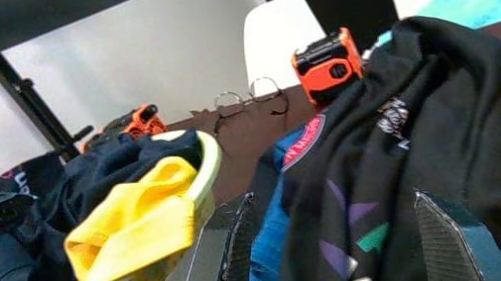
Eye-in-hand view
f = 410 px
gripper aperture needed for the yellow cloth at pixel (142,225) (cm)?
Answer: Looks like 8.0 cm.
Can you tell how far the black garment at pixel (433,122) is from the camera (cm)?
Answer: That's 20.1 cm.
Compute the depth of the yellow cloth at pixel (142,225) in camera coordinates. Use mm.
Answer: I'd estimate 243 mm.
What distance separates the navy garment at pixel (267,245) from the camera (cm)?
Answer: About 22.9 cm.
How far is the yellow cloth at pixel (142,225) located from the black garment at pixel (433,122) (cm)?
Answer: It's about 17.6 cm.
